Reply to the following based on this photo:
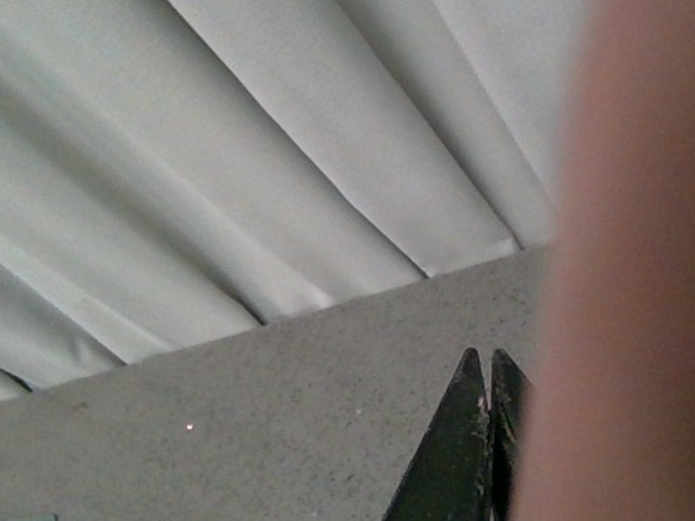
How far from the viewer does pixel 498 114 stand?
16.16 inches

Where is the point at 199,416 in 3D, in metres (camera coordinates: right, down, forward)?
(-0.129, 0.137, 0.612)

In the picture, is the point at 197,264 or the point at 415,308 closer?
the point at 415,308

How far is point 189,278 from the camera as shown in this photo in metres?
0.612

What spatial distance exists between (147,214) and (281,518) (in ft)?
0.868

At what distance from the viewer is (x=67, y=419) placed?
0.743 metres

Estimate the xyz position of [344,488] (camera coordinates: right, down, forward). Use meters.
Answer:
(-0.001, 0.156, 0.469)

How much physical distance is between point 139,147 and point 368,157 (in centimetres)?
16.8

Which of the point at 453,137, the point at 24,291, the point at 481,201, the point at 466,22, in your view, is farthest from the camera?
the point at 24,291

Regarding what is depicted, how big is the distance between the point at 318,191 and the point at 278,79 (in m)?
0.110

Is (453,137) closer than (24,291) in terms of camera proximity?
Yes

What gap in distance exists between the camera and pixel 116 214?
564 millimetres

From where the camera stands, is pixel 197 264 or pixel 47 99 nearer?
pixel 47 99

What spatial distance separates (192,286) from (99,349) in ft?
0.627

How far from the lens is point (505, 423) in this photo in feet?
0.264

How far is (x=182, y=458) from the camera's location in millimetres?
593

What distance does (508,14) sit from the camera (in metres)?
0.327

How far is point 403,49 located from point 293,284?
0.849 feet

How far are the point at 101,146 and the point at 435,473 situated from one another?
0.492 m

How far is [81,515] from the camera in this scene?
63.3cm

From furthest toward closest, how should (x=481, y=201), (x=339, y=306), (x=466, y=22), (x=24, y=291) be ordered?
(x=24, y=291) → (x=339, y=306) → (x=481, y=201) → (x=466, y=22)

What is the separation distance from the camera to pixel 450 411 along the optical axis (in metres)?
0.083

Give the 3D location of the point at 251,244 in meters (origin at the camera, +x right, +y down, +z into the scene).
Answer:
(-0.076, -0.014, 0.549)
